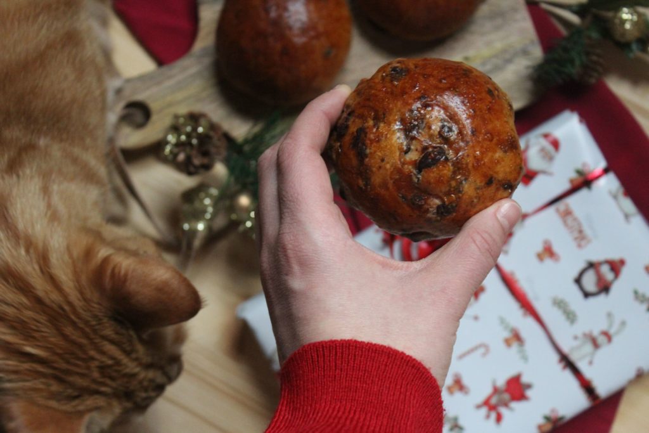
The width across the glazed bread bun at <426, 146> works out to 8 centimeters.
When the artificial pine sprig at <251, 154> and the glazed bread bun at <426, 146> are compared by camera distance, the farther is the artificial pine sprig.
